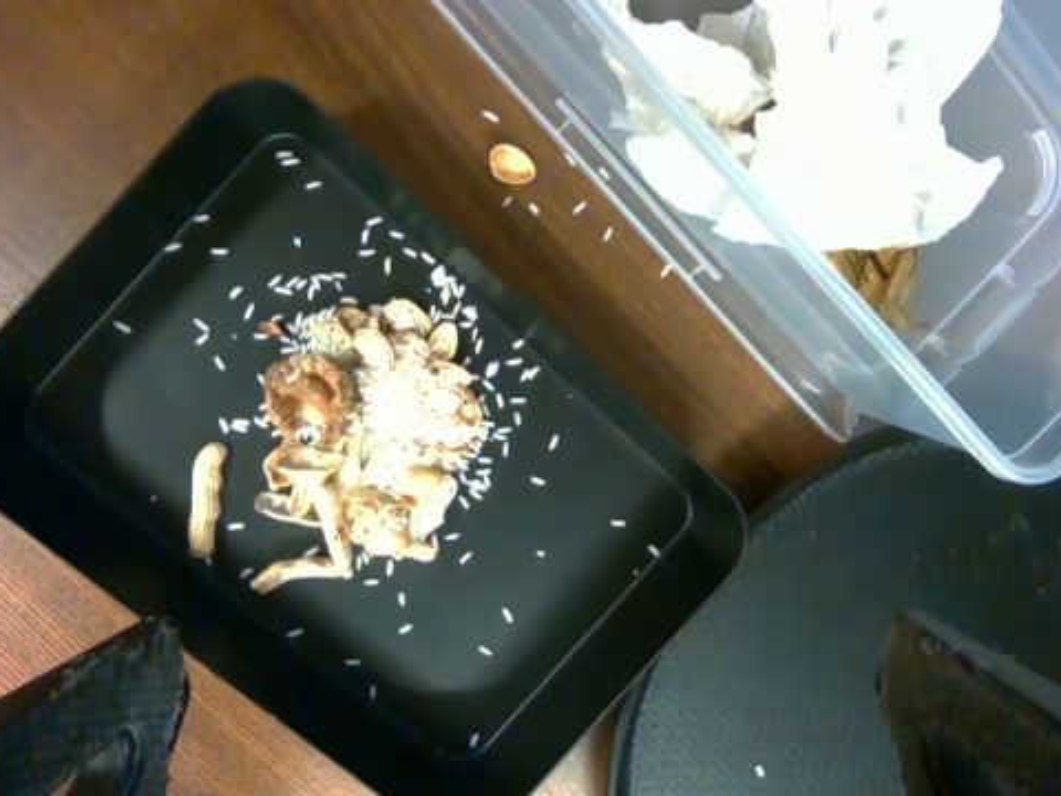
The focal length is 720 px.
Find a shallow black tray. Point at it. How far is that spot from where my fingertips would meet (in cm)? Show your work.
Where the fingertips would meet: pixel (532, 655), depth: about 9.5 cm
Shallow black tray: pixel (29, 421), depth: about 29.3 cm
Ahead = object depth - fingertip depth = 29.3 - 9.5 = 19.8 cm
Right of the fingertips: about -20.9 cm
Down from the fingertips: about -2.5 cm
Straight-line distance = sqrt(ahead^2 + right^2 + down^2) = sqrt(19.8^2 + (-20.9)^2 + (-2.5)^2) = 28.9 cm
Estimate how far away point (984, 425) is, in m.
0.26
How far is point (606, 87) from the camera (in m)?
0.28
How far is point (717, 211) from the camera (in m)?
0.29
